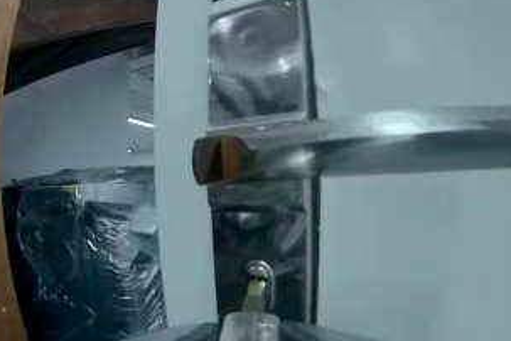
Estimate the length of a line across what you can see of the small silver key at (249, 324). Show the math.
Real size ≈ 2.5 cm
Endpoints: (221, 324), (279, 324)
Apparent size = 279 - 221 = 58 px
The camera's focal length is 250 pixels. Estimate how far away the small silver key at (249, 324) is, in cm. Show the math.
Distance = focal length × real size / apparent size = 250 × 2.5 / 58 = 10.8 cm
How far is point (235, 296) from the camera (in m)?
0.161
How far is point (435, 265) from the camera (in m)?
0.117
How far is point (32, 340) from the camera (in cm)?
75.8
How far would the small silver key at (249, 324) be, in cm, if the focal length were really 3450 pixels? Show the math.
Distance = focal length × real size / apparent size = 3450 × 2.5 / 58 = 148.7 cm
